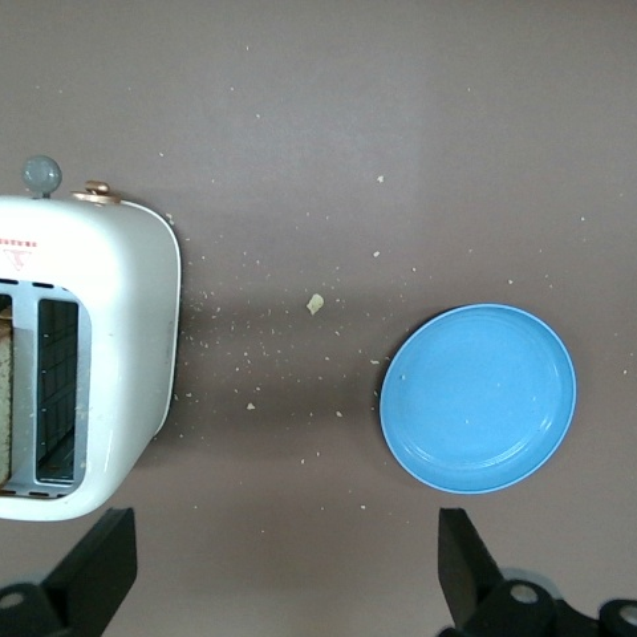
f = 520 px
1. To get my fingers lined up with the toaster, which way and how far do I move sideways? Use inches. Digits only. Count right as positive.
-5.4
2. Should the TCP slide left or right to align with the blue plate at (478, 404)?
right
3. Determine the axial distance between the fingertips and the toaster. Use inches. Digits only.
6.5
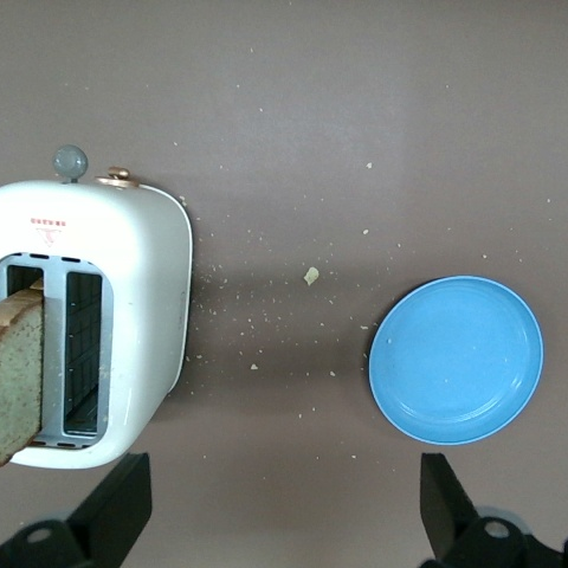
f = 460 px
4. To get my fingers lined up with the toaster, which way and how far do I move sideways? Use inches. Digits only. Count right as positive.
-5.4
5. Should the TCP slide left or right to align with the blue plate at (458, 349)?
right
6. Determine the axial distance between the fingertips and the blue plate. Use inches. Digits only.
14.3
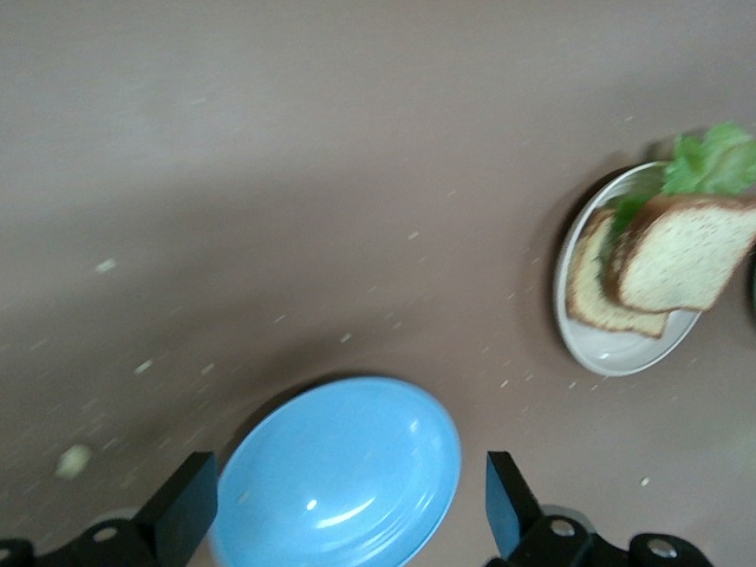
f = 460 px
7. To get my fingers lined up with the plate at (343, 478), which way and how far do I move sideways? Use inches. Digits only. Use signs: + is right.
-0.9
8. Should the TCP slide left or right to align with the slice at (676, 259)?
right
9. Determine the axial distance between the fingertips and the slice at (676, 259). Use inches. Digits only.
9.2
